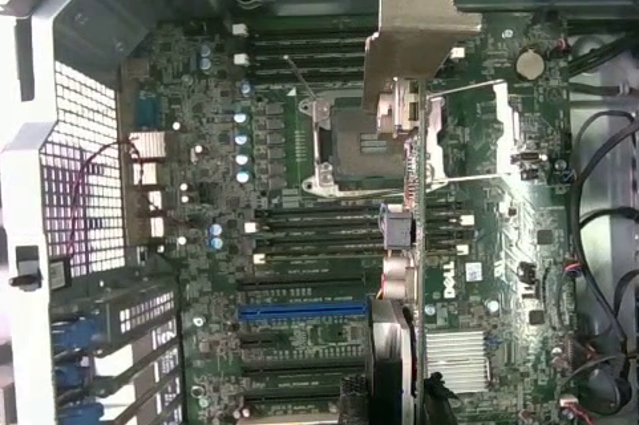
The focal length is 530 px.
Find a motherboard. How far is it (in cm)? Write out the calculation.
Pixel: (273, 202)
Edges: (146, 235), (563, 216)
Size in pixels = sqrt((563 - 146)^2 + (235 - 216)^2) = 417 px
Actual size ≈ 29.2 cm
Distance = focal length * actual size / size in pixels = 530 * 29.2 / 417 = 37.1 cm
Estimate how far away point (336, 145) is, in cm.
36.8
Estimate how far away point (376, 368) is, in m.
0.135
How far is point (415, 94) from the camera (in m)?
0.144
